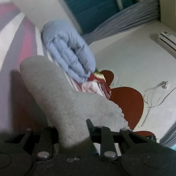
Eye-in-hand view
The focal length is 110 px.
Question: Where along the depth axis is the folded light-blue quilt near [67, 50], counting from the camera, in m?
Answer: 0.79 m from the camera.

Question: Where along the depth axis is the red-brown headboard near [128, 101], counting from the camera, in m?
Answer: 1.36 m from the camera.

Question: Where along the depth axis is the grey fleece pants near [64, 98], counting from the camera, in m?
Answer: 0.12 m from the camera.

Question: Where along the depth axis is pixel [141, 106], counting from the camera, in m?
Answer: 1.27 m from the camera.

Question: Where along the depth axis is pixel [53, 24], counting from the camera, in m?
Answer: 0.79 m from the camera.

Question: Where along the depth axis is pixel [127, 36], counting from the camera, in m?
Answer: 2.01 m from the camera.

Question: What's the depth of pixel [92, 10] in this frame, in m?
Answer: Roughly 1.49 m.

